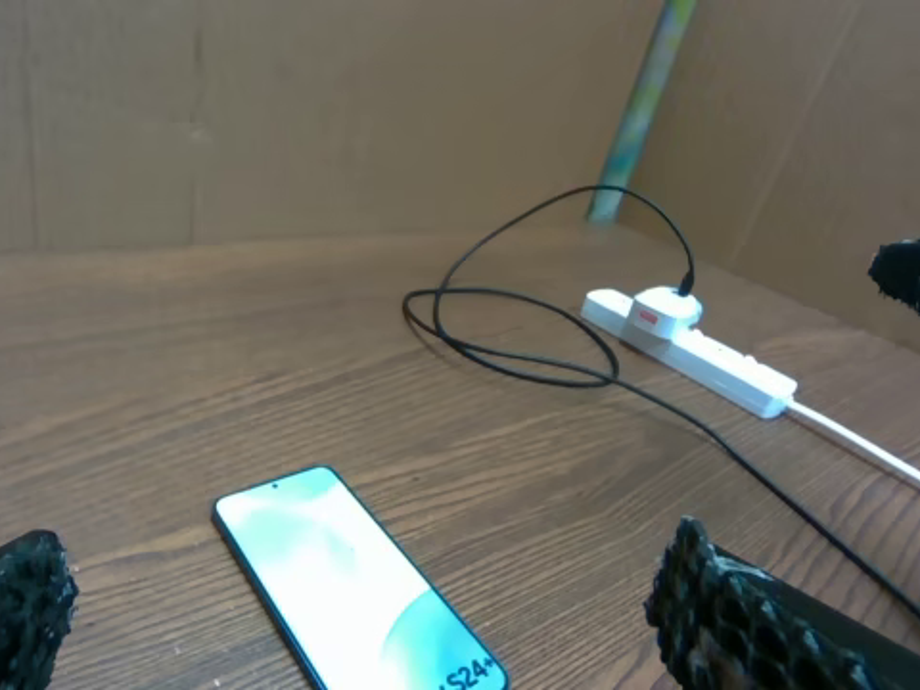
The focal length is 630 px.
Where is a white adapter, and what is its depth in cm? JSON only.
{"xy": [652, 319], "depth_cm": 58.2}
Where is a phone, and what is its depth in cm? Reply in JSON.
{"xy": [376, 631], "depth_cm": 28.0}
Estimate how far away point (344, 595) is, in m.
0.294
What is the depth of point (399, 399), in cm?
46.3
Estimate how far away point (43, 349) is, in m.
0.436
